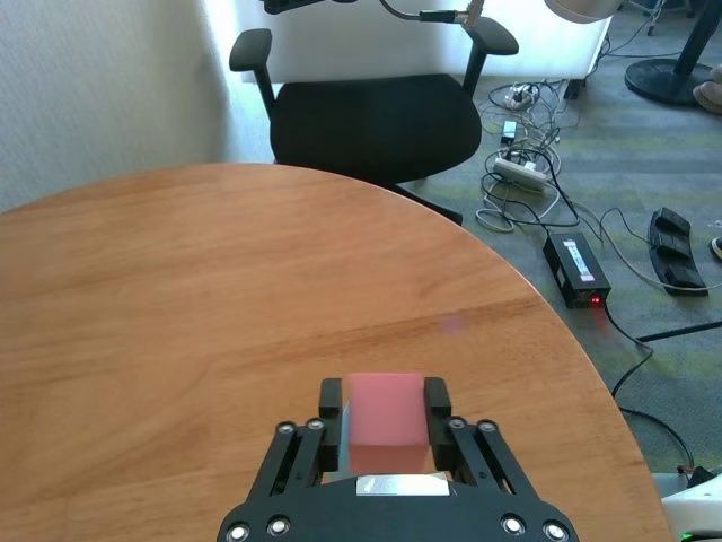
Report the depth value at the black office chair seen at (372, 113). 115.3 centimetres
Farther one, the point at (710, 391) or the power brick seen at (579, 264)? the power brick seen at (579, 264)
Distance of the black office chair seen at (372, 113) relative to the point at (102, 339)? 99.0 centimetres
